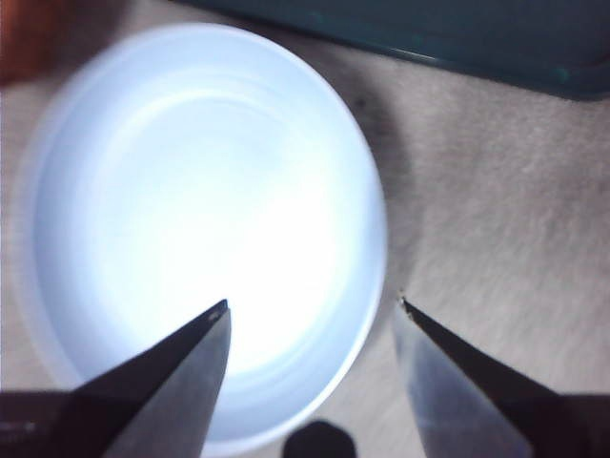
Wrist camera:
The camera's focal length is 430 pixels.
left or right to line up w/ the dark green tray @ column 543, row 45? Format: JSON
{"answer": "right"}

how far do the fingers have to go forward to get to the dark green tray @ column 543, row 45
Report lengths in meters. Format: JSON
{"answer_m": 0.08}

